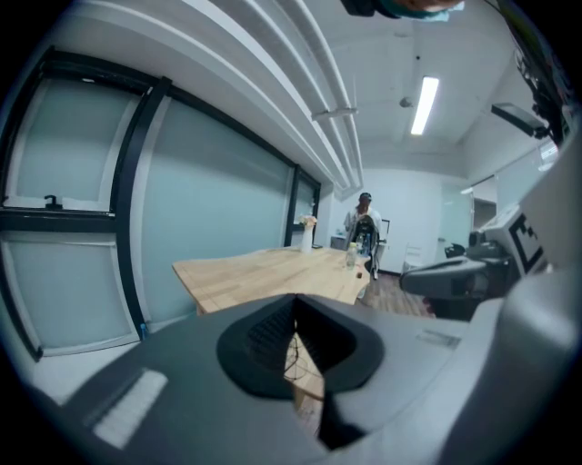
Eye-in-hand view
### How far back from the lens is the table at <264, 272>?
~64.9 cm

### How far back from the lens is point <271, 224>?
~172.9 cm

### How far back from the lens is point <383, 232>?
~266.9 cm

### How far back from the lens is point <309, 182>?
~244.9 cm

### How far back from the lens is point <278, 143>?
~141.1 cm

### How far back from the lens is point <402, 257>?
~273.5 cm

